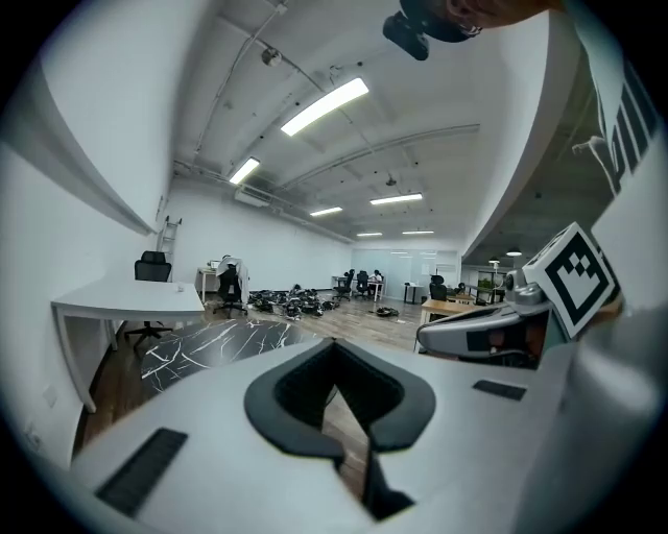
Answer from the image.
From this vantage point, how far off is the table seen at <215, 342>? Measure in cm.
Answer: Looks like 55.0 cm.
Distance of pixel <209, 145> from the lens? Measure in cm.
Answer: 212.2 cm from the camera.
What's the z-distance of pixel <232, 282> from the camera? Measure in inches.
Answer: Its depth is about 97.1 in.
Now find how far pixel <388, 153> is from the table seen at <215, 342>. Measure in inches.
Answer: Roughly 154.9 in.
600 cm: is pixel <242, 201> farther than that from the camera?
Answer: no
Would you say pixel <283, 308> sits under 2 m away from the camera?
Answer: no
